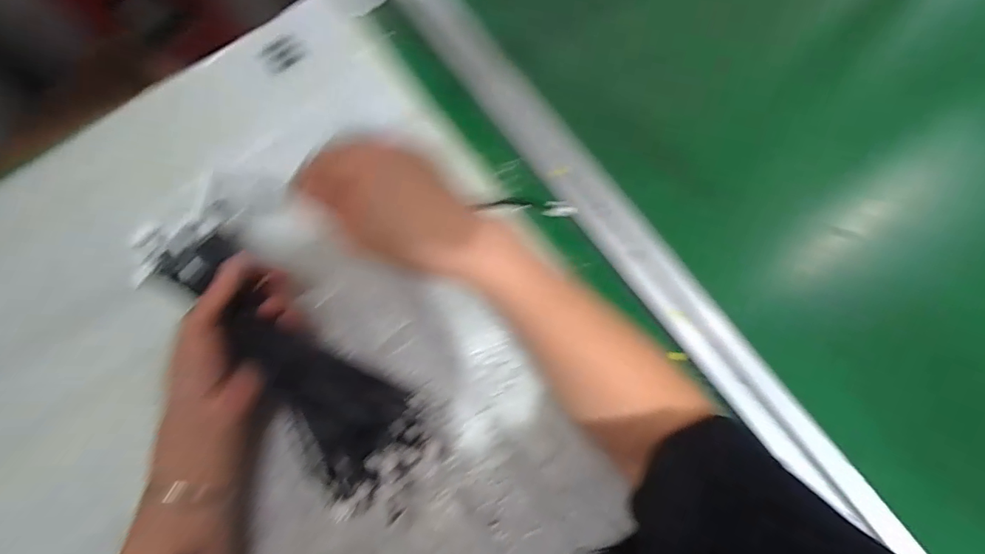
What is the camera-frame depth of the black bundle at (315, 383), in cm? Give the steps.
Edge pixels: (146, 225), (401, 516)
Real span parallel to the image plane: about 29.4 cm
Apparent span = sqrt((401 - 146)^2 + (516 - 225)^2) = 387 px
Focal length: about 490 px
Distance from the camera = focal length * real span / apparent span = 490 * 29.4 / 387 = 37.2 cm
